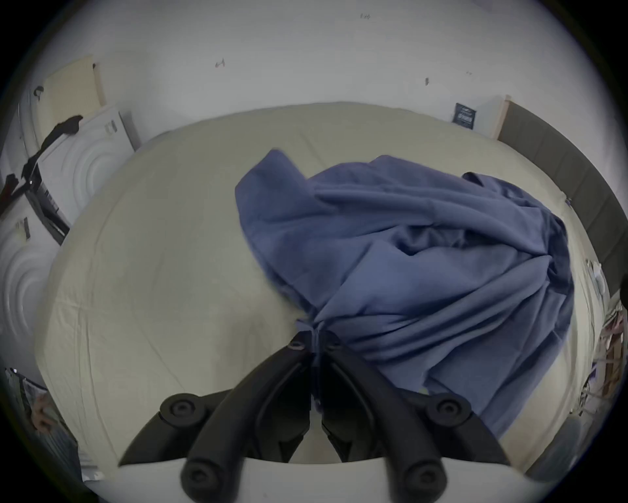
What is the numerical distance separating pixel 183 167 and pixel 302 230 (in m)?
0.31

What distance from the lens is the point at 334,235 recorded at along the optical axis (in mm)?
147

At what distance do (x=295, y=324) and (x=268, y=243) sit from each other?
69mm

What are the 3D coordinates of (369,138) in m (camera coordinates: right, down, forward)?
(0.114, -0.235, 0.326)

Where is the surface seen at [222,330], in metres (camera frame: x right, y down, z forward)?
(-0.066, 0.057, 0.116)

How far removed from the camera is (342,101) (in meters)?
0.68

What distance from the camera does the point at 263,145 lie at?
0.30 metres

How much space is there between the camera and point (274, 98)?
65.7cm

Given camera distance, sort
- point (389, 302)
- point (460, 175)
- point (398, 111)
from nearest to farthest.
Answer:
point (389, 302)
point (460, 175)
point (398, 111)

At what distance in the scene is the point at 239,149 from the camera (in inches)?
11.66

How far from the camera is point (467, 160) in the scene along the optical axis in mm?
306

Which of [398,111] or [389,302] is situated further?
[398,111]

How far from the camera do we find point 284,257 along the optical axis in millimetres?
144

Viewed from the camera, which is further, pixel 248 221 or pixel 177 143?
pixel 177 143

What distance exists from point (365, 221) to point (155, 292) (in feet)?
0.66

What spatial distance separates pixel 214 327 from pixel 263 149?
28.9 centimetres

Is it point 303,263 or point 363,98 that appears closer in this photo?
point 303,263

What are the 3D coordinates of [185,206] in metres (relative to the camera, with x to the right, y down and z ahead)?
(-0.166, -0.059, 0.200)

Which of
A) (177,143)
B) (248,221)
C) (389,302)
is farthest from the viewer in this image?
(177,143)

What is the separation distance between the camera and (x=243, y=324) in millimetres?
120

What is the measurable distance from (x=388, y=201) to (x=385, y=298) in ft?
0.27

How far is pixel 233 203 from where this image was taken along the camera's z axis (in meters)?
0.20

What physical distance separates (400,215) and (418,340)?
10.3 centimetres
